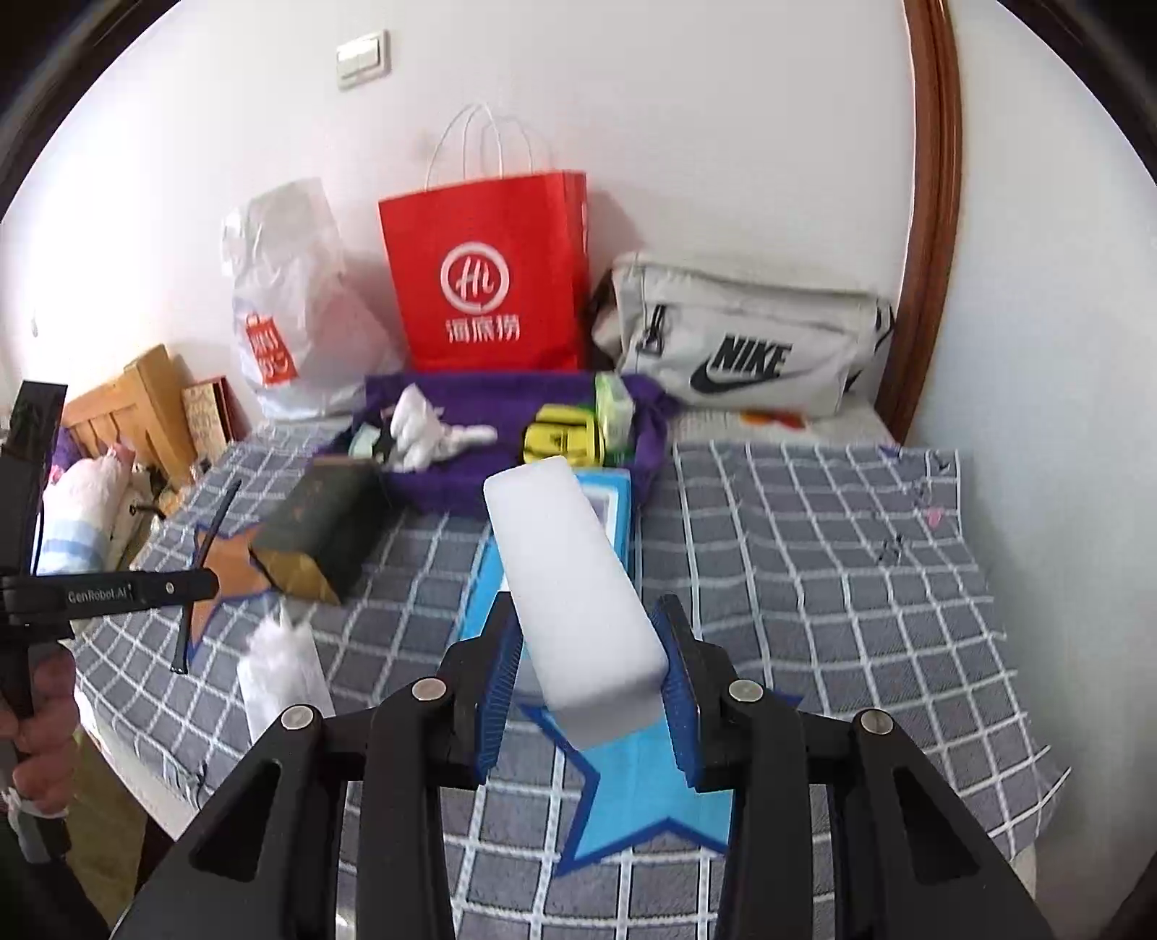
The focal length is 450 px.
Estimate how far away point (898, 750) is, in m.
0.051
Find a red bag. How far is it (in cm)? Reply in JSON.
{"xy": [488, 259], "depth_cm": 44.6}
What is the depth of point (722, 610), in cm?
29.8
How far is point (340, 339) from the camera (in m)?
0.469
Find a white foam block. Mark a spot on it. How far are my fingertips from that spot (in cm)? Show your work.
Where the fingertips would meet: at (591, 615), depth ≈ 12.9 cm
White foam block: at (592, 641), depth ≈ 9.8 cm
Ahead = object depth − fingertip depth = 9.8 − 12.9 = -3.1 cm
Right of the fingertips ≈ 0.0 cm
Down from the fingertips ≈ -0.3 cm
Distance = √(ahead² + right² + down²) = √((-3.1)² + 0.0² + (-0.3)²) = 3.1 cm
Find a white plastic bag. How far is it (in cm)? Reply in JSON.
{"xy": [279, 674], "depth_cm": 22.8}
